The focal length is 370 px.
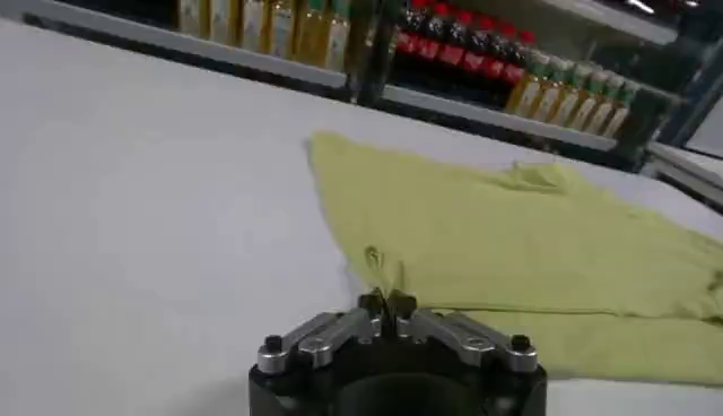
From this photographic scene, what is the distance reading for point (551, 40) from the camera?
1.100 meters
